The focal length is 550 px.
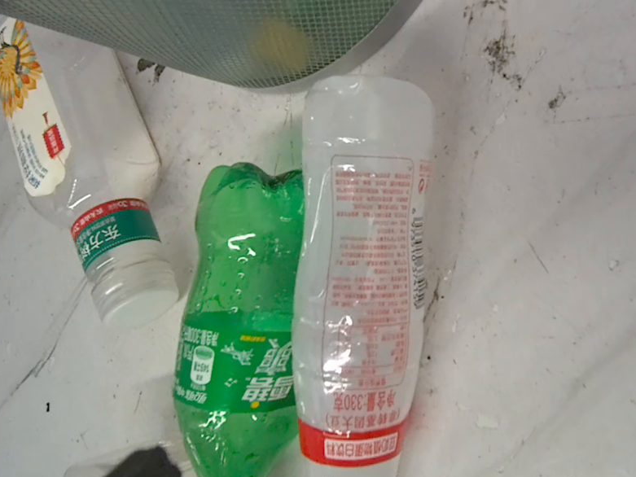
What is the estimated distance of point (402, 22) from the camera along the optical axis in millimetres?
270

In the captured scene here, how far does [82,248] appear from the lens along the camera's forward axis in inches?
13.17

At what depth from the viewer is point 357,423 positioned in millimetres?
225

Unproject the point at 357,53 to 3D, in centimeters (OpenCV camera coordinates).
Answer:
(2.1, -9.1, 27.8)

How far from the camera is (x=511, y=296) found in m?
0.23

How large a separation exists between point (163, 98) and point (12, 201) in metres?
0.17

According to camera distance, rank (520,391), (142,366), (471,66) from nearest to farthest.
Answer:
(520,391) → (471,66) → (142,366)

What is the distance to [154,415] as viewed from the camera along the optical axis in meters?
0.36

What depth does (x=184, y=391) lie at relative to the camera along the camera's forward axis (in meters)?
0.26

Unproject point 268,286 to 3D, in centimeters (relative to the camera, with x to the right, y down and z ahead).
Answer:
(-1.9, 1.8, 25.7)

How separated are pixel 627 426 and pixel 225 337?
0.545 ft

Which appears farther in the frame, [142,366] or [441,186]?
[142,366]

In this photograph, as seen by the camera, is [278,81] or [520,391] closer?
[520,391]

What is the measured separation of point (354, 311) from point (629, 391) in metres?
0.11

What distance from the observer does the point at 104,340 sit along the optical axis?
0.40m

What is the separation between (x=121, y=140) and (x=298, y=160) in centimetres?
12.0

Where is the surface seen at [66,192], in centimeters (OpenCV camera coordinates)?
(-13.6, -2.7, 34.0)

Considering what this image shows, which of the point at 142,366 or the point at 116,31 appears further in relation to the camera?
the point at 142,366

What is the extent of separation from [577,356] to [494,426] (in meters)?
0.05

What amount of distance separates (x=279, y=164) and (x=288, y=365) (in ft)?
0.37

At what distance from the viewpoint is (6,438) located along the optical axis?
1.496 ft

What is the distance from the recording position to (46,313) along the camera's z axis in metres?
0.44

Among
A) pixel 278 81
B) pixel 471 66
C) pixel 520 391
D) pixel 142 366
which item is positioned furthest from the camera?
pixel 142 366
